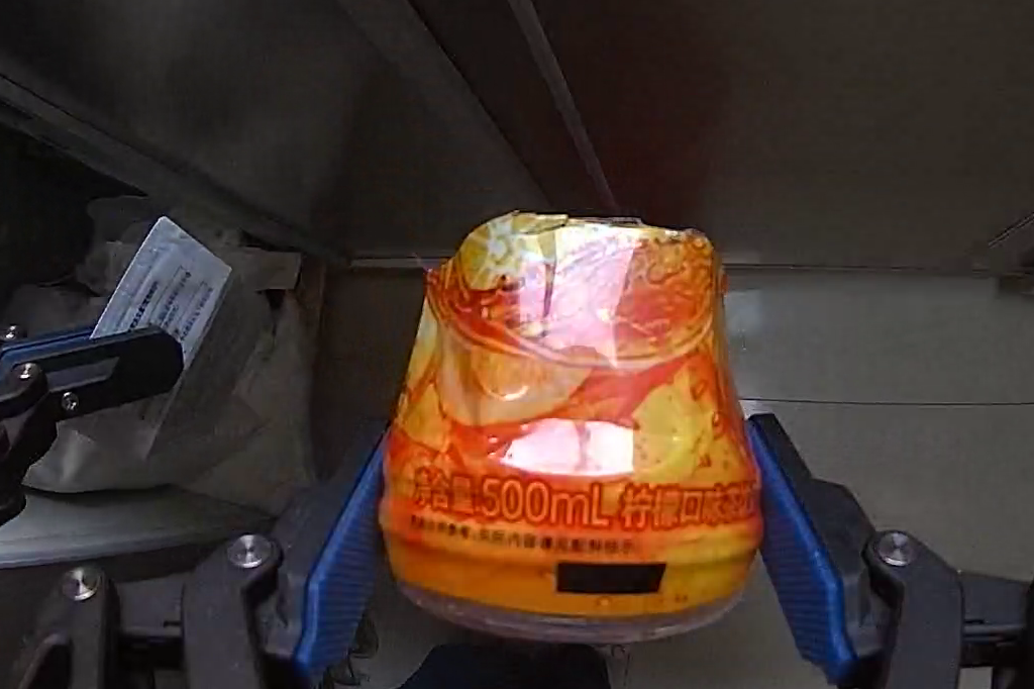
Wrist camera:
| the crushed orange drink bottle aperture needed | 2.2 inches |
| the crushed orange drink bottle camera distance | 3.2 inches |
